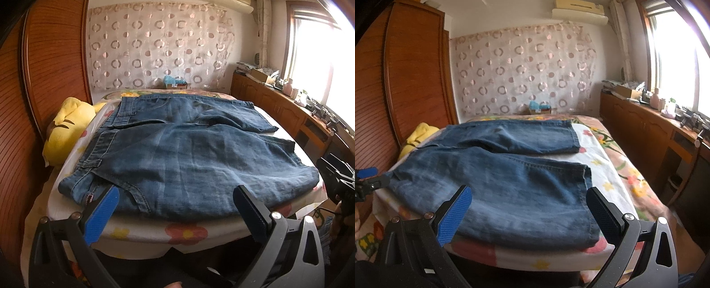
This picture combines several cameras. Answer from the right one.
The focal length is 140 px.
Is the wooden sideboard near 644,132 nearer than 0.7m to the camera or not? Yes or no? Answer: No.
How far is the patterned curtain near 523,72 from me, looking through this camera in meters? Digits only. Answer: 1.9
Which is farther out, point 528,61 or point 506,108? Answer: point 506,108
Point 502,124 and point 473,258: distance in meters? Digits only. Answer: 0.5
